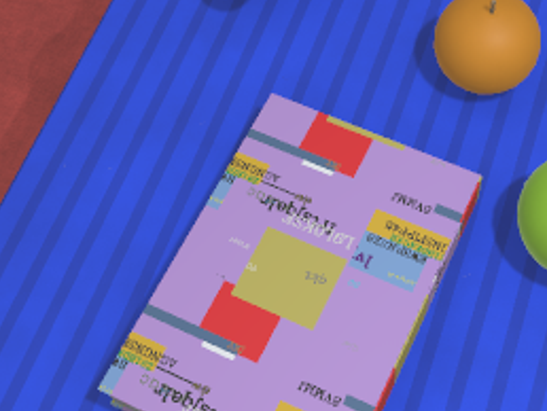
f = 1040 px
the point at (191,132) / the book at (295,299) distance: 13.5 centimeters
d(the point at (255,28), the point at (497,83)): 15.8 centimeters
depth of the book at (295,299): 53.5 centimeters
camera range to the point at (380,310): 52.9 centimeters
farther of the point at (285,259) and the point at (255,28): the point at (255,28)
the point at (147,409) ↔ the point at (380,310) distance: 12.4 centimeters
